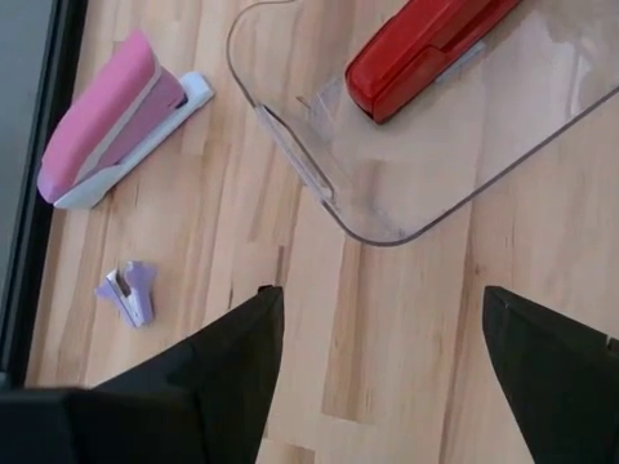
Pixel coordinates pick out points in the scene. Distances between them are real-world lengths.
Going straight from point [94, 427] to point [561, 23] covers 36.5 cm.
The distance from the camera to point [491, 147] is 29.8 cm.
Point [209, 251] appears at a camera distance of 36.6 cm.
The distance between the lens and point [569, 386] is 6.7 cm.
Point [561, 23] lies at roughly 28.9 cm from the camera.
